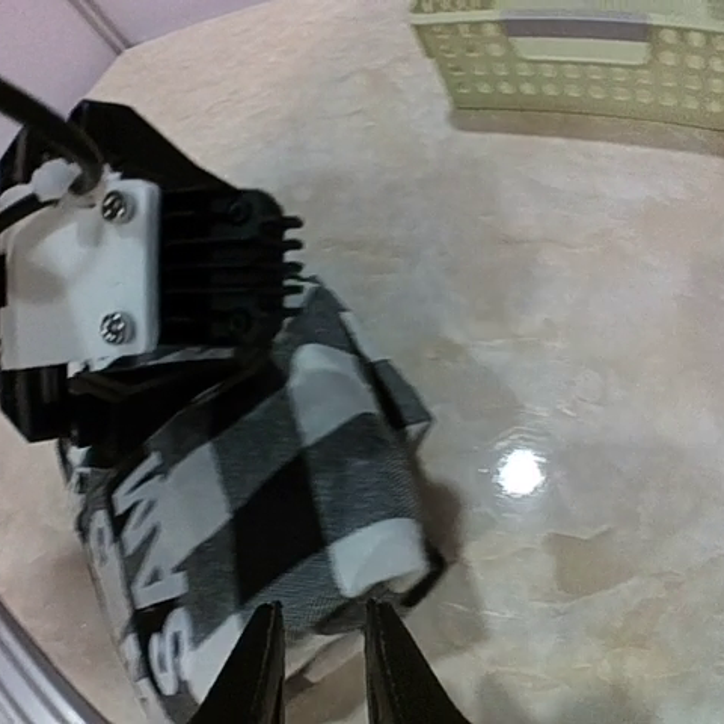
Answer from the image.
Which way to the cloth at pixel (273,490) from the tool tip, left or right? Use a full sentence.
Horizontally, the cloth at pixel (273,490) is offset from the gripper to the left.
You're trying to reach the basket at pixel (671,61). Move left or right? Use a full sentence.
With the gripper as reference, the basket sits to the right.
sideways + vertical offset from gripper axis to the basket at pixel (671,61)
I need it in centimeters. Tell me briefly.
Shift 18.9 centimetres to the right and 15.0 centimetres up.
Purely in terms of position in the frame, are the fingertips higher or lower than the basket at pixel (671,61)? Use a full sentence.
The fingertips are lower in the frame.
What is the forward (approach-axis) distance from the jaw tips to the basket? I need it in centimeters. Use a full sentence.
Counting only the direction the gripper points, the basket is ahead of the jaw tips by 18.3 centimetres.
